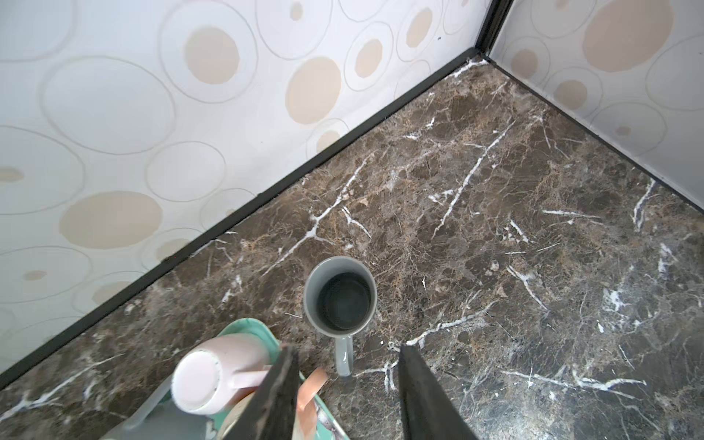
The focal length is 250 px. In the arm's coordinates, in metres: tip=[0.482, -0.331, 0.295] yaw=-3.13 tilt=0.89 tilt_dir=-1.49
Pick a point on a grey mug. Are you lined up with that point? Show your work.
Grey mug: pixel (338, 264)
Spot straight below the gripper: (363, 346)
Offset right in the image ≈ -0.024 m
Offset up in the image ≈ 0.083 m
Image right, in the arm's axes = (cos(yaw), sin(yaw)) = (cos(-3.13), sin(-3.13)) = (-1.000, -0.012)
Image up, in the arm's axes = (-sin(yaw), cos(yaw)) = (0.012, -1.000)
Move = offset right · image right + offset up · image up = -0.024 · (-1.000, -0.012) + 0.083 · (0.012, -1.000) = (0.025, -0.083) m
Goal = tip + move = (0.482, -0.331) + (0.025, -0.083) = (0.507, -0.414) m
Distance to move = √(0.025² + (-0.083)²) = 0.087 m
Lined up (within 0.02 m)? 0.087 ≥ 0.02, so no
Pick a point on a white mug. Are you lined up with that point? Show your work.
White mug: pixel (218, 371)
Spot straight below the gripper: (363, 346)
Offset right in the image ≈ -0.147 m
Offset up in the image ≈ -0.019 m
Image right, in the arm's axes = (cos(yaw), sin(yaw)) = (cos(-3.13), sin(-3.13)) = (-1.000, -0.012)
Image up, in the arm's axes = (-sin(yaw), cos(yaw)) = (0.012, -1.000)
Move = offset right · image right + offset up · image up = -0.147 · (-1.000, -0.012) + (-0.019) · (0.012, -1.000) = (0.147, 0.021) m
Goal = tip + move = (0.482, -0.331) + (0.147, 0.021) = (0.629, -0.310) m
Distance to move = √(0.147² + 0.021²) = 0.148 m
Lined up (within 0.02 m)? 0.148 ≥ 0.02, so no
